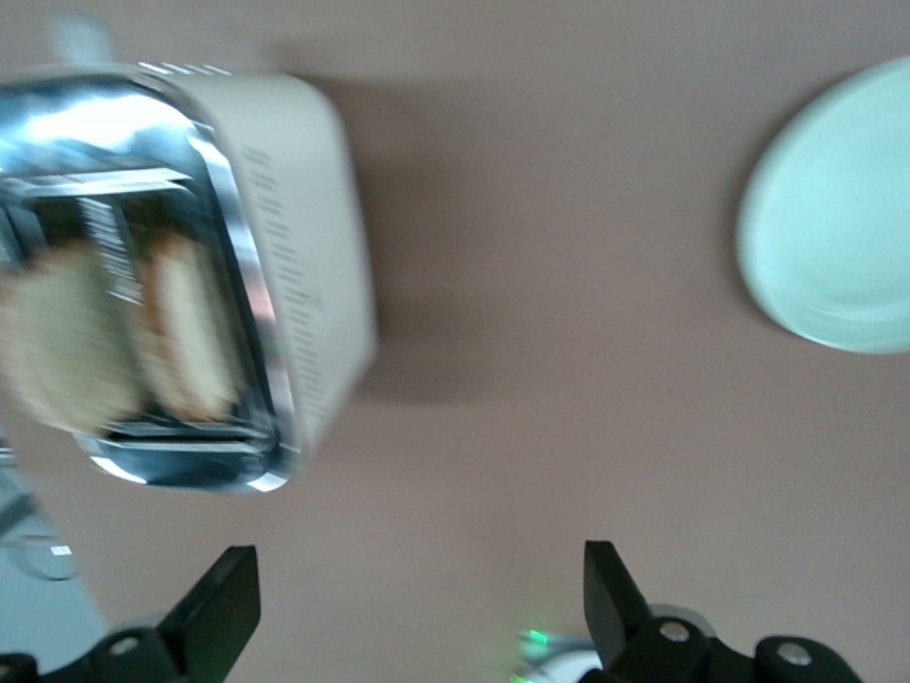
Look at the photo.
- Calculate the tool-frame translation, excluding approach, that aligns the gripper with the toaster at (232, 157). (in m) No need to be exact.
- Go 0.10 metres left and 0.15 metres up.
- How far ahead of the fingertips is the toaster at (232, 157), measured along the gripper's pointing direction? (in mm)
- 116 millimetres in the pointing direction.
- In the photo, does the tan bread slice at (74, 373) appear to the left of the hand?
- Yes
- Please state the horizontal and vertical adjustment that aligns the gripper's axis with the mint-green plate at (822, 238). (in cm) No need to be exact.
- Go 27 centimetres right and 12 centimetres up.
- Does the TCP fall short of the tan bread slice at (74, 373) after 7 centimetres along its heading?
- Yes
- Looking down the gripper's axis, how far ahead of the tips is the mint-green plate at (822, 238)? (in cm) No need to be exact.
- Close to 24 centimetres.
